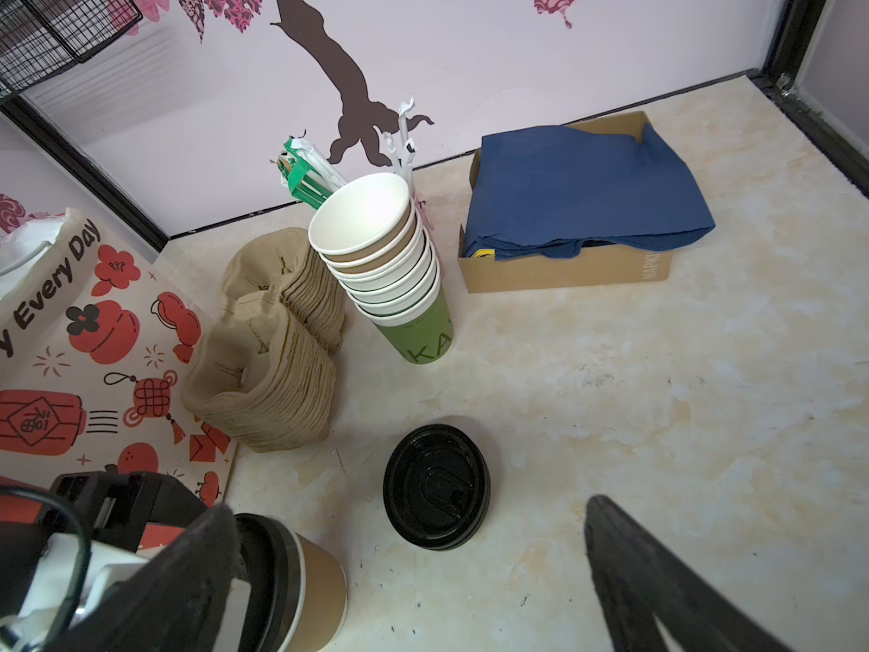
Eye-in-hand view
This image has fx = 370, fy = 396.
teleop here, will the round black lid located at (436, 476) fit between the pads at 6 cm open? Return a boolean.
False
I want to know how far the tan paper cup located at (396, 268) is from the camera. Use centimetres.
~28.5 cm.
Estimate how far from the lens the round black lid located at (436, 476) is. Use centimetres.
~32.1 cm.
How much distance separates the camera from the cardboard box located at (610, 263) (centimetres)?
~36.2 cm.
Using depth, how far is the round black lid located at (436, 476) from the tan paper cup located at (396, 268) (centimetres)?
~17.4 cm.
